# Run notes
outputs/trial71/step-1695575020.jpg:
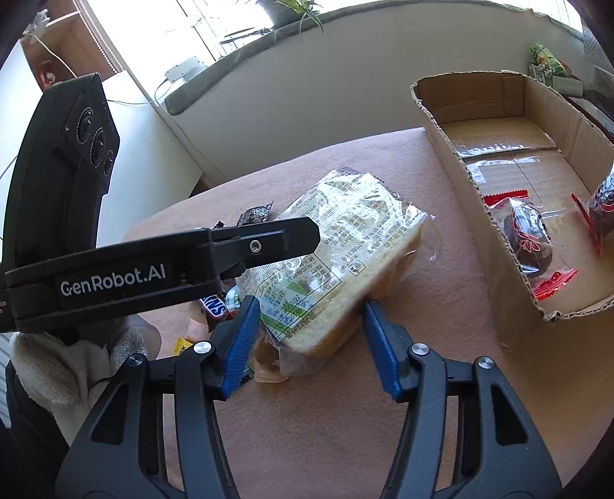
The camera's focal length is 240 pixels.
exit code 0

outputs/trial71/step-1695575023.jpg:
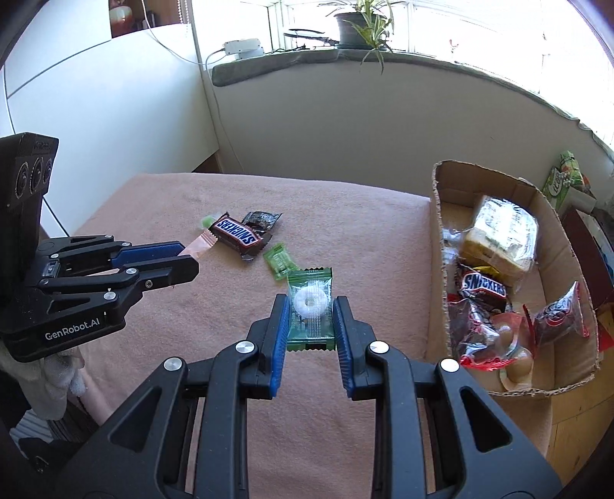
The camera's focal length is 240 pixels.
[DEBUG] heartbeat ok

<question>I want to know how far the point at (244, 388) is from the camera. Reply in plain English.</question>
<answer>It's about 6.4 cm away.</answer>
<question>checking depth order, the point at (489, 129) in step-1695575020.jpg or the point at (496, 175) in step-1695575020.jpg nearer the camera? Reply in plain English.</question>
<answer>The point at (496, 175) in step-1695575020.jpg sits closer.</answer>
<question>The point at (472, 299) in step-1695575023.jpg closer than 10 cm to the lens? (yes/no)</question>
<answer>no</answer>
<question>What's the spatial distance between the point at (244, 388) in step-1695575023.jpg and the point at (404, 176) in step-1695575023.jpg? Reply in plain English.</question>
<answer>About 71.9 cm.</answer>
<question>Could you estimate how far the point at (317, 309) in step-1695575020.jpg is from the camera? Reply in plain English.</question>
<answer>Looks like 11.1 cm.</answer>
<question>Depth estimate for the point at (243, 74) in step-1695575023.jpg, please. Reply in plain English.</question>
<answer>About 57.2 cm from the camera.</answer>
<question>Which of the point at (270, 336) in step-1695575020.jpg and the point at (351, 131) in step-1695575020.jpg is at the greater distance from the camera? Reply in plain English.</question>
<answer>The point at (351, 131) in step-1695575020.jpg is further away.</answer>
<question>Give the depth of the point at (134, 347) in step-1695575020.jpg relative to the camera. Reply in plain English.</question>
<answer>Roughly 8.0 cm from the viewpoint.</answer>
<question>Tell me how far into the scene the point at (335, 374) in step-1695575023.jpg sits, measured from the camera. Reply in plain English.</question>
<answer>15.8 cm or so.</answer>
